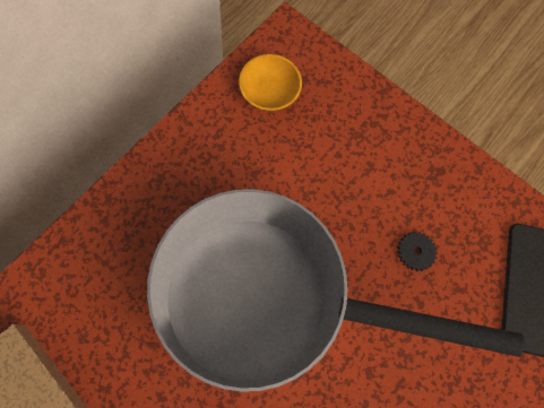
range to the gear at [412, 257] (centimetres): 66.6
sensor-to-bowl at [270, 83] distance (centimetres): 72.6
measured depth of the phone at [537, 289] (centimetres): 66.2
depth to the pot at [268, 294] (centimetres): 64.7
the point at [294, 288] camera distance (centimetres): 65.0
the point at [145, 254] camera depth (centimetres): 65.5
